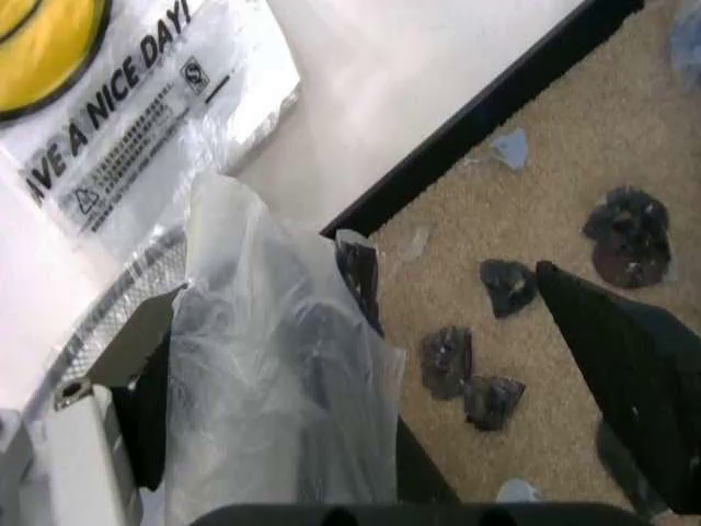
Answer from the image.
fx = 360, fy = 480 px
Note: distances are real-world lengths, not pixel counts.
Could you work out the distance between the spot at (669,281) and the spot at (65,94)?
about 20.4 inches
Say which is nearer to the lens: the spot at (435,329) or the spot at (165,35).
the spot at (165,35)
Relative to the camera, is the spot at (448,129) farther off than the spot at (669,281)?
yes
